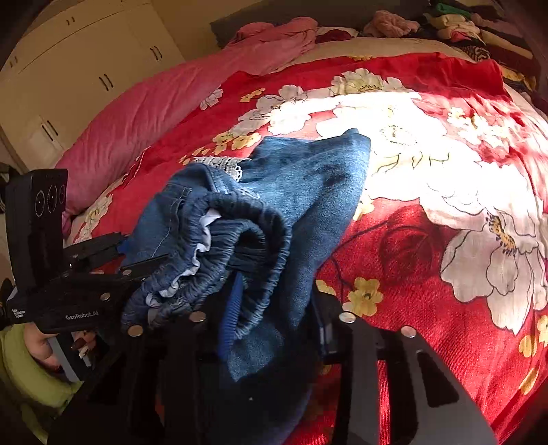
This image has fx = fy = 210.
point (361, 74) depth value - 10.6 in
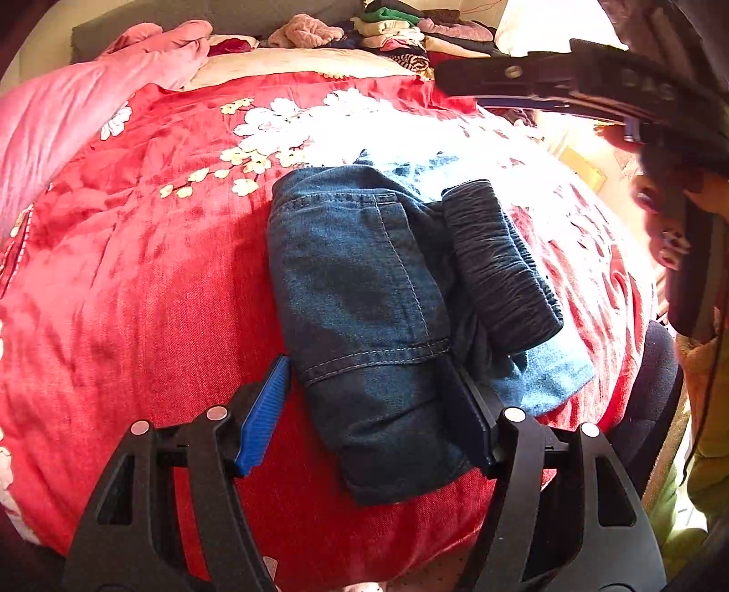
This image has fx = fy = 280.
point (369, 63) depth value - 34.7 in
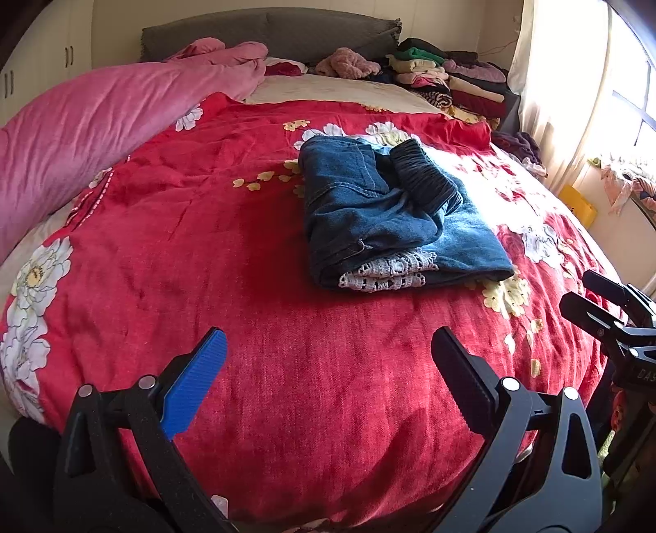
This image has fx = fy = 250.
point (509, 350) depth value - 6.2 in
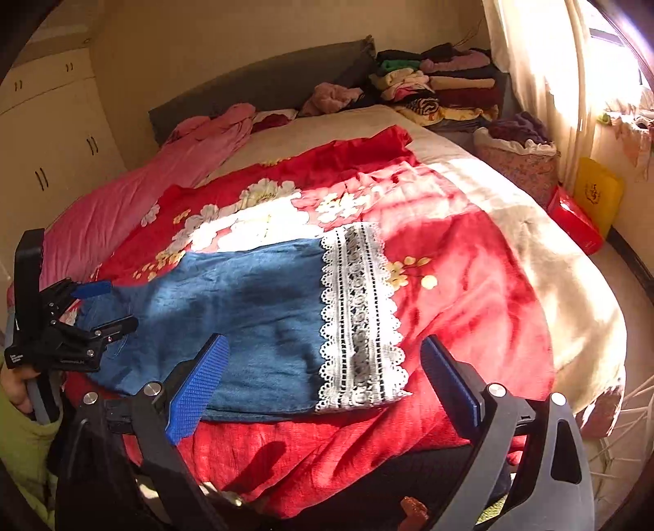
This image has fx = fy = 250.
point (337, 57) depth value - 58.4 in
